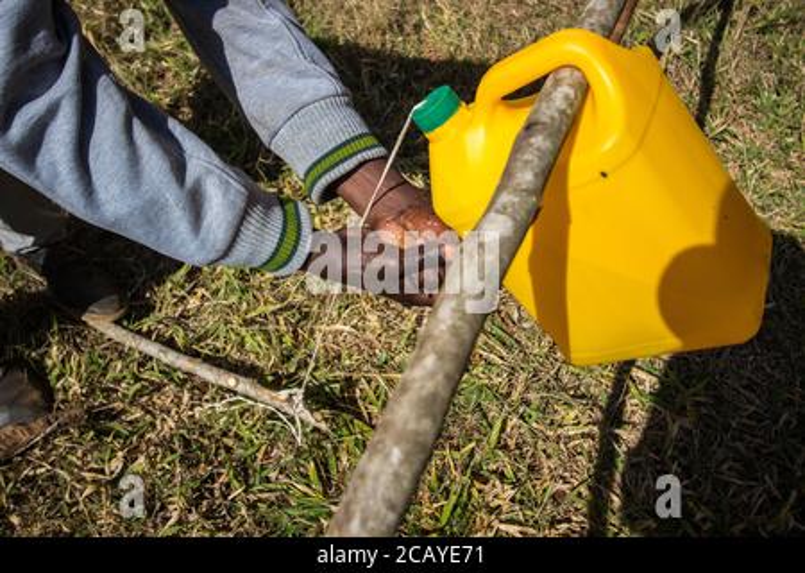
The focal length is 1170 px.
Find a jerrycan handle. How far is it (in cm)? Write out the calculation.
Location: (553, 59)
Edge pixels: (487, 72), (614, 74)
Apparent span = √((614 - 487)² + (74 - 72)²) = 127 px
Real span ≈ 10.3 cm
Depth = focal length × real span / apparent span = 1170 × 10.3 / 127 = 94.9 cm
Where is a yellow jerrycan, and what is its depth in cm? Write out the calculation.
Location: (610, 208)
Edge pixels: (485, 76), (743, 341)
Apparent span = √((743 - 485)² + (341 - 76)²) = 370 px
Real span ≈ 31.2 cm
Depth = focal length × real span / apparent span = 1170 × 31.2 / 370 = 98.7 cm
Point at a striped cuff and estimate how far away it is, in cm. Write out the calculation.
Location: (326, 144)
Edge pixels: (288, 162), (365, 126)
Apparent span = √((365 - 288)² + (162 - 126)²) = 85 px
Real span ≈ 8.4 cm
Depth = focal length × real span / apparent span = 1170 × 8.4 / 85 = 115.6 cm
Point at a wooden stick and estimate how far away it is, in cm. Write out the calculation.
Location: (211, 373)
Edge pixels: (84, 321), (326, 427)
Apparent span = √((326 - 84)² + (427 - 321)²) = 264 px
Real span ≈ 27.4 cm
Depth = focal length × real span / apparent span = 1170 × 27.4 / 264 = 121.4 cm
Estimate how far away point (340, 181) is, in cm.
117.9
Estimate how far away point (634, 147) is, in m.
0.951
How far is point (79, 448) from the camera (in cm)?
121.9
